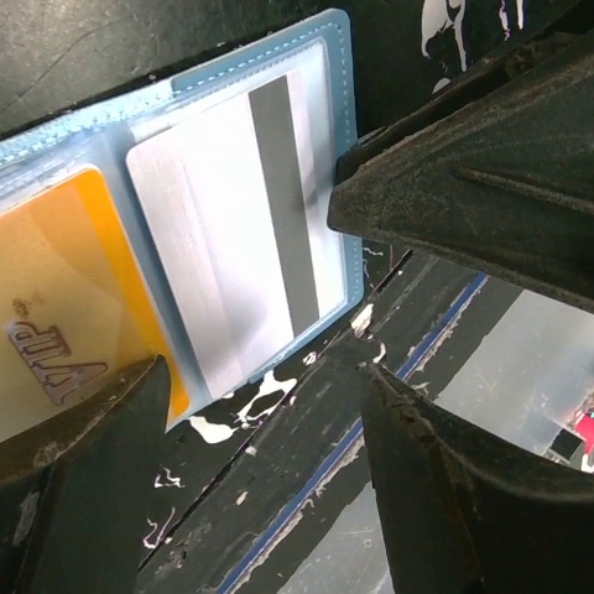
Toward the gold card seen at (12, 316): must the card holder seen at (118, 240) shift left or right in the frame?
A) right B) left
B
Vertical direction only, in the image: which way is the gold card seen at (12, 316) from the greyish printed credit card seen at (228, 172), up or down?
A) up B) down
B
Please say whether the greyish printed credit card seen at (228, 172) appears left or right of the card holder seen at (118, 240) in the photo.
A) right B) left
A
